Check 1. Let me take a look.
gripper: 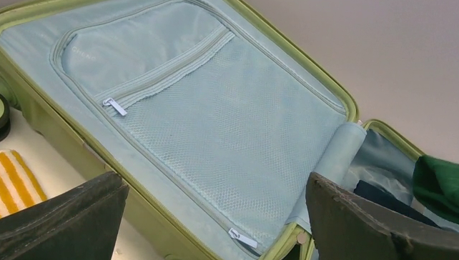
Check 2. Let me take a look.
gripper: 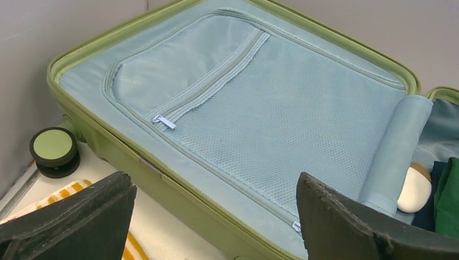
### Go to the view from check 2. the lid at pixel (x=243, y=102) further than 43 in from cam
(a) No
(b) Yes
a

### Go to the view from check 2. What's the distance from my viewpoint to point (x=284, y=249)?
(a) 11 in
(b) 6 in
a

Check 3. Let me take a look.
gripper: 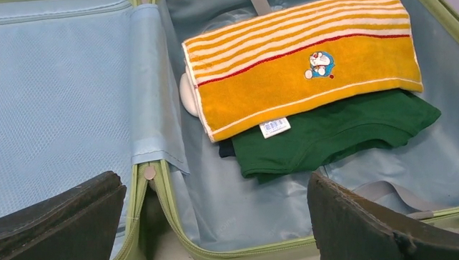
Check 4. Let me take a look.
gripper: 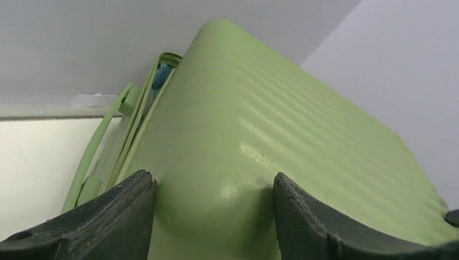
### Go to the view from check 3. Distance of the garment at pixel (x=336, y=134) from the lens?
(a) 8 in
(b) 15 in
b

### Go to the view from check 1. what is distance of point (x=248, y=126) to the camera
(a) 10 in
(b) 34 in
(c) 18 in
c

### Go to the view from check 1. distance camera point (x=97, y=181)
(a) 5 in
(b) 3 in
a

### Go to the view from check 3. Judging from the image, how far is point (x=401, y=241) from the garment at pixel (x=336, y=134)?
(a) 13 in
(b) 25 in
a

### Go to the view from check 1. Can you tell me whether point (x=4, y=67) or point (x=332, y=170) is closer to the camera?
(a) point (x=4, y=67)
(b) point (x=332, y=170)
a

